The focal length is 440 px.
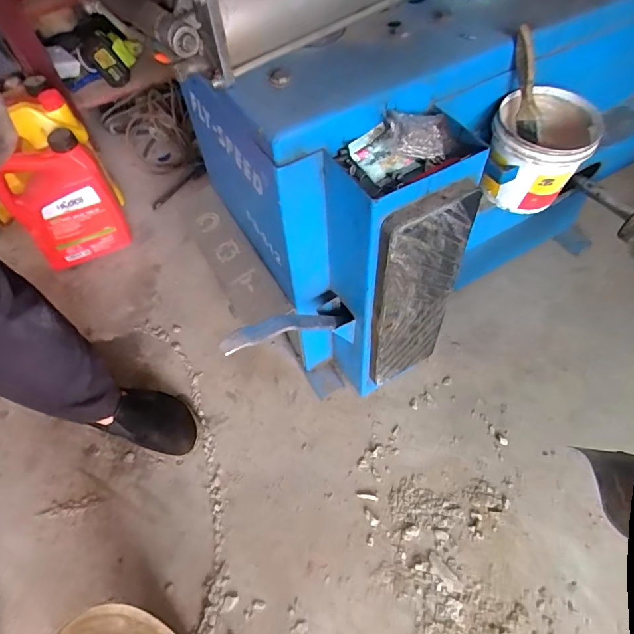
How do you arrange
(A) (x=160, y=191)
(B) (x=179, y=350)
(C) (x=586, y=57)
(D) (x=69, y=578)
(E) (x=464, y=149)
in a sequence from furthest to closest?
(A) (x=160, y=191), (B) (x=179, y=350), (D) (x=69, y=578), (C) (x=586, y=57), (E) (x=464, y=149)

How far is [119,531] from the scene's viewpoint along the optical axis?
0.746 m

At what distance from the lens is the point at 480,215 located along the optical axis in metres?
0.644

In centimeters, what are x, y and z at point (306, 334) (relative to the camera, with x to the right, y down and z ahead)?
(-1.9, 3.1, 78.2)

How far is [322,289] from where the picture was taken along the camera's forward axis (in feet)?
2.278

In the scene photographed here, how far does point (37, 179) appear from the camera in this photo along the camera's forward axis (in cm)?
91.4

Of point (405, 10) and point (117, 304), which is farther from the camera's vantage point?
point (117, 304)

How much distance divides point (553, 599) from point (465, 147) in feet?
2.156

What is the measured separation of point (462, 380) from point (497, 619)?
38.2 cm

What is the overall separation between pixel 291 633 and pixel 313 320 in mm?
460

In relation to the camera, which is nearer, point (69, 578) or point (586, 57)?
point (586, 57)

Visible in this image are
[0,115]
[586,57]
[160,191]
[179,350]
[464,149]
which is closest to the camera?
[0,115]

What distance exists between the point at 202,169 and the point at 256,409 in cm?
70.2

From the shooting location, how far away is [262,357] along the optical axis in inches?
35.43

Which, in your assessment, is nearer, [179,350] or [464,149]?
[464,149]

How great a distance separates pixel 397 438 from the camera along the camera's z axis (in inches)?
31.46

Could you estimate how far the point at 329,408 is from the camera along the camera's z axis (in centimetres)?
83.4

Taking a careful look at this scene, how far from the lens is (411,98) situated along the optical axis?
0.471 meters

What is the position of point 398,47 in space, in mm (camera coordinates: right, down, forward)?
(99, -326, 536)

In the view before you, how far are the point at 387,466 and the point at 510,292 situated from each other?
465 millimetres

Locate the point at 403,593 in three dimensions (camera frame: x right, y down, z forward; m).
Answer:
(0.131, 0.417, 0.672)

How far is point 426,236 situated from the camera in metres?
0.496

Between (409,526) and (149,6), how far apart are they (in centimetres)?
75.4
